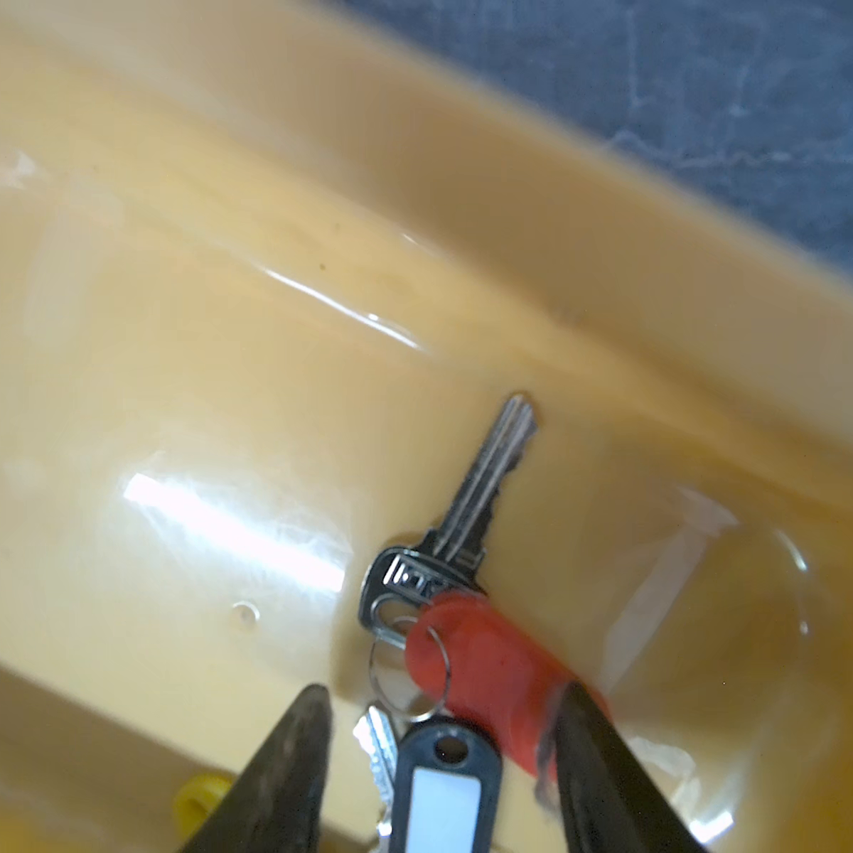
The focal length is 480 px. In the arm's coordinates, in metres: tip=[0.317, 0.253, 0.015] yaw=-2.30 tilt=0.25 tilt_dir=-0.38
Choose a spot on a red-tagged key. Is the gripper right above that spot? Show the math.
Red-tagged key: pixel (510, 677)
Where the gripper would land: (445, 696)
Gap right in the picture ≈ 0.012 m
Gap up in the picture ≈ 0.005 m
Picture right, in the arm's axes = (cos(yaw), sin(yaw)) = (cos(-2.30), sin(-2.30)) = (-0.666, -0.746)
Picture up, in the arm's axes = (-sin(yaw), cos(yaw)) = (0.746, -0.666)
Move = gap right * picture right + gap up * picture up = 0.012 * (-0.666, -0.746) + 0.005 * (0.746, -0.666) = (-0.004, -0.012) m
Target = tip + move = (0.317, 0.253) + (-0.004, -0.012) = (0.313, 0.241) m
Length of the move = sqrt((-0.004)^2 + (-0.012)^2) = 0.013 m
Lined up (within 0.02 m)? 0.013 < 0.02, so yes
